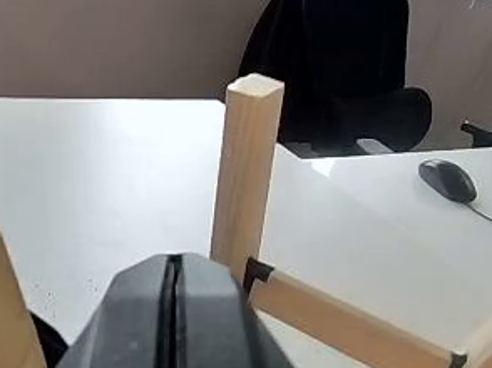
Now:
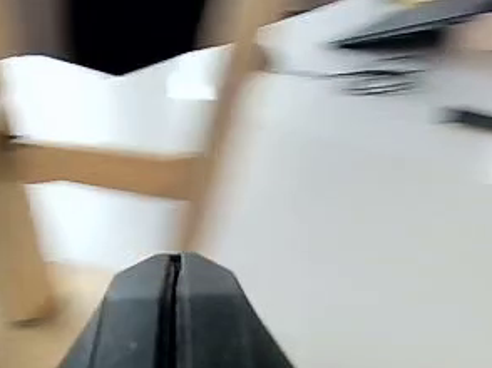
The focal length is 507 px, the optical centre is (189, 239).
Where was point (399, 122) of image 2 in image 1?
out of view
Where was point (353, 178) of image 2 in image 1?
out of view
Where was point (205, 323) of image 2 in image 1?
on the gripper
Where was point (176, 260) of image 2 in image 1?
on the gripper
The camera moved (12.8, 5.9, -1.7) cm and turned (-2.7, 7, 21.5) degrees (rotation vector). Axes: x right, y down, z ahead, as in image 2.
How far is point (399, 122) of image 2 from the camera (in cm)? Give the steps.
Same point in image 1: out of view, so can't triangulate
Depth ~ 63.3 cm
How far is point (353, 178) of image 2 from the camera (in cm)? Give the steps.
Same point in image 1: out of view, so can't triangulate
Depth ~ 52.3 cm
